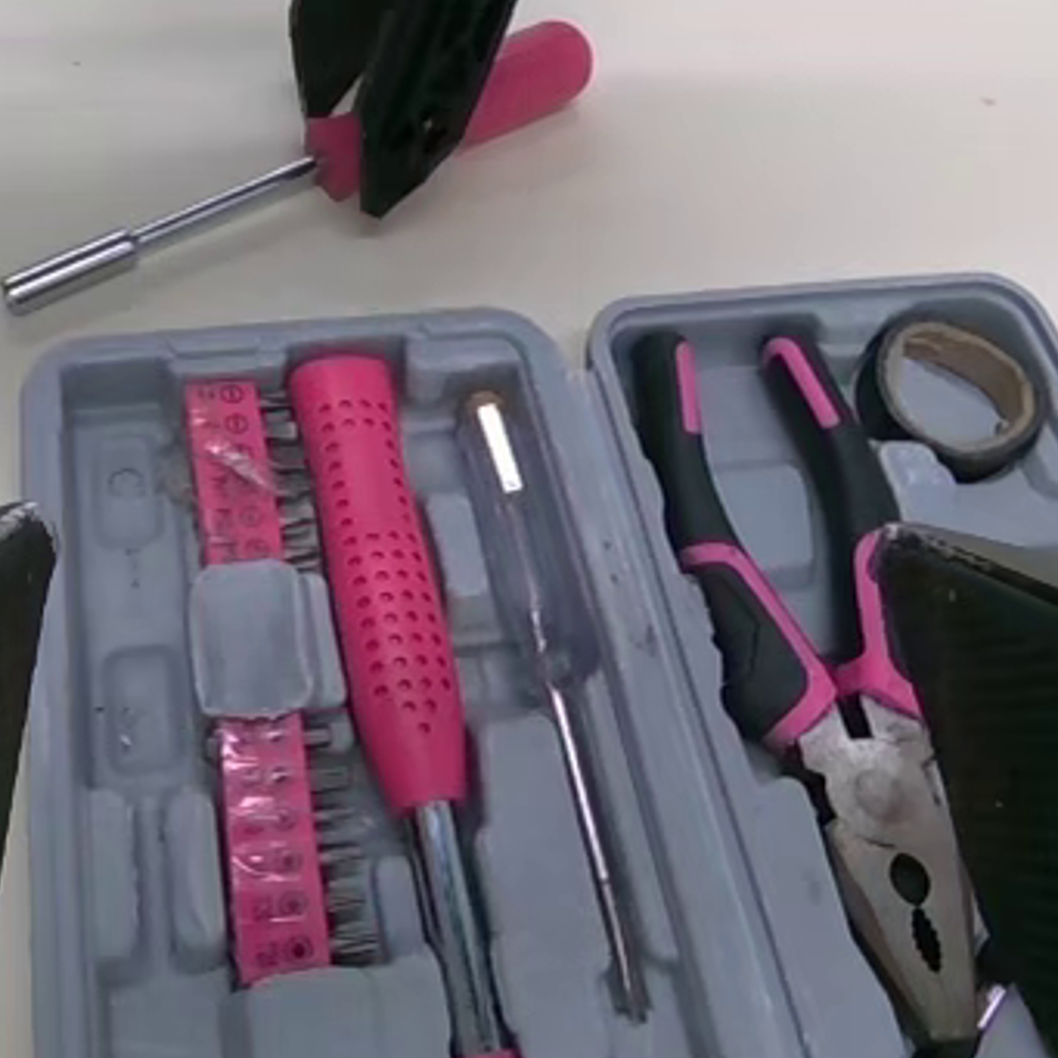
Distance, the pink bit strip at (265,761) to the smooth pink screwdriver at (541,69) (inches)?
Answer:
about 8.4 inches
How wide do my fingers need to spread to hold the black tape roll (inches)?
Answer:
about 1.7 inches
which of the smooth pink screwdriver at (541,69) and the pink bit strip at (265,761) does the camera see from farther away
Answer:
the smooth pink screwdriver
